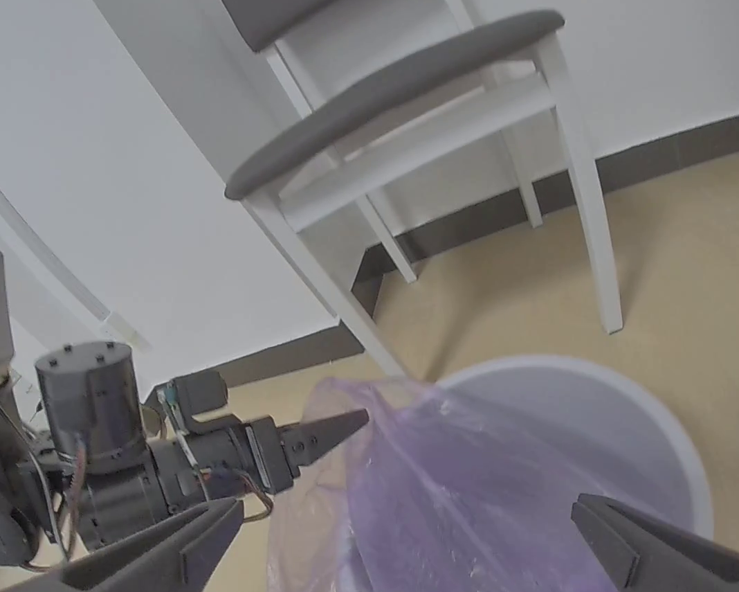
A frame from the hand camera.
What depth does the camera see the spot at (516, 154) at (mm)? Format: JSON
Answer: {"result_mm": 678}
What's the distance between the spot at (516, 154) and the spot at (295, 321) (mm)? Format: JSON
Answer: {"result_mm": 576}
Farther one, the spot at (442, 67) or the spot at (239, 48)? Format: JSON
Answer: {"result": "spot at (239, 48)"}
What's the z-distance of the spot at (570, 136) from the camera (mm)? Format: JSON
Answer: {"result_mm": 323}
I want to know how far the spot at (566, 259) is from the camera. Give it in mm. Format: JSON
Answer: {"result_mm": 636}
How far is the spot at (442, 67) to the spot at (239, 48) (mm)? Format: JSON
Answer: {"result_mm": 619}
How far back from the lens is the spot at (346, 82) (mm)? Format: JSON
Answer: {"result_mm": 695}
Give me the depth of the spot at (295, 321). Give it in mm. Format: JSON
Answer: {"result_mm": 754}
